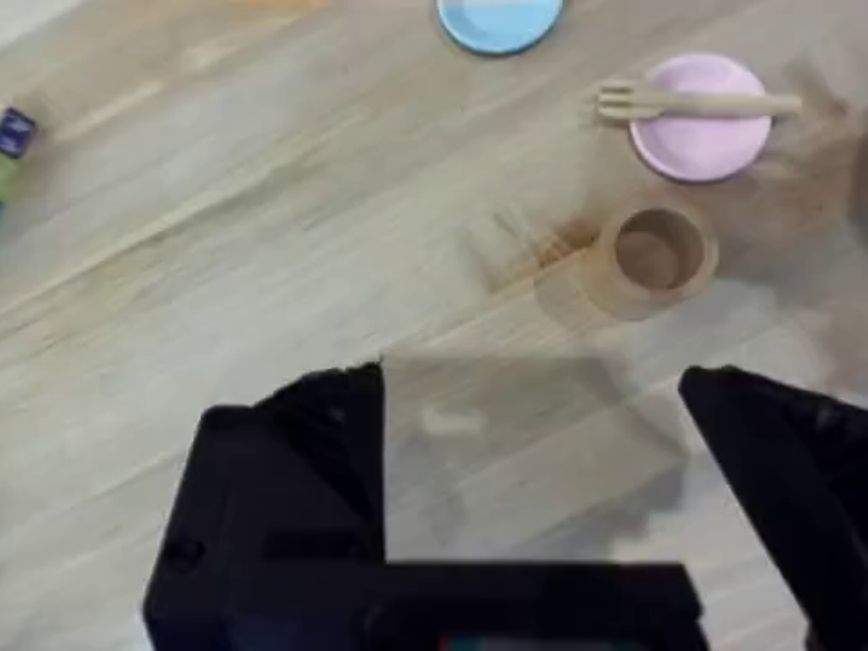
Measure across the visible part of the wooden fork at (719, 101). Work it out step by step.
True size ≈ 11.6 cm
Opposite edges: (594, 101), (803, 101)
Size in pixels = 803 - 594 = 209 px
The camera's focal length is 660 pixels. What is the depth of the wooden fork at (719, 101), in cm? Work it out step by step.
Depth = focal length * true size / size in pixels = 660 * 11.6 / 209 = 36.6 cm
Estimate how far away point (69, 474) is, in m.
0.423
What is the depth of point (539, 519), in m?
0.385
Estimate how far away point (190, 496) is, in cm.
13.0
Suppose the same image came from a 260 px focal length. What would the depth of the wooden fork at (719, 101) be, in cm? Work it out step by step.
Depth = focal length * true size / size in pixels = 260 * 11.6 / 209 = 14.4 cm
